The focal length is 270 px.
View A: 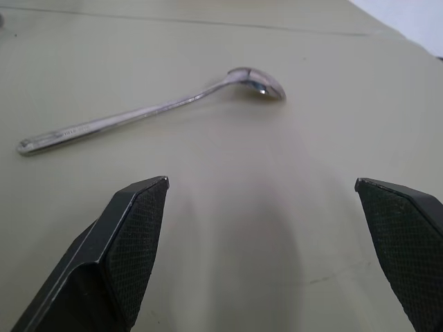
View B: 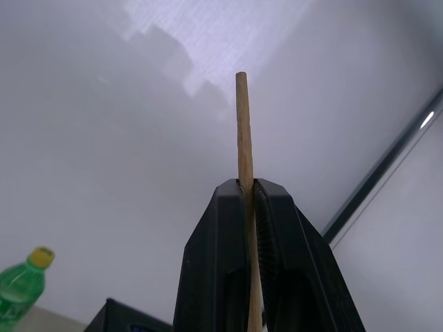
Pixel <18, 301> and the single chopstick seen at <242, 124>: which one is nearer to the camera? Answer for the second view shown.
Depth-wise, of pixel <18, 301> and the single chopstick seen at <242, 124>, the nearer is the single chopstick seen at <242, 124>.
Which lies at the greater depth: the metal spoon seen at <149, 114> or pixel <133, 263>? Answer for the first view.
Measured from the camera, the farther of the metal spoon seen at <149, 114> and pixel <133, 263> is the metal spoon seen at <149, 114>.
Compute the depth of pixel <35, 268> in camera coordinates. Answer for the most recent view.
Seen from the camera, pixel <35, 268> lies at a depth of 41.0 cm.
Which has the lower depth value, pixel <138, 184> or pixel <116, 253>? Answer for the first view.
The nearer to the camera, of pixel <138, 184> and pixel <116, 253>, is pixel <116, 253>.
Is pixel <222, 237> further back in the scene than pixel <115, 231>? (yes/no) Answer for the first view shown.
yes
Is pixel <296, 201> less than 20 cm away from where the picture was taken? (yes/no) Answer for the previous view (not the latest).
yes
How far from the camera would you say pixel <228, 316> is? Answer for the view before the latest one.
Pixel <228, 316> is at a depth of 9.3 cm.
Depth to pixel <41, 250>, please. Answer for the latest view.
Pixel <41, 250> appears at a camera distance of 42.9 cm.
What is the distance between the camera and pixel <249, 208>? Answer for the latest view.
Pixel <249, 208> sits 9.2 cm from the camera.
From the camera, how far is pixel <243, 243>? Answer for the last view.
The range from the camera to pixel <243, 243> is 6.3 cm.
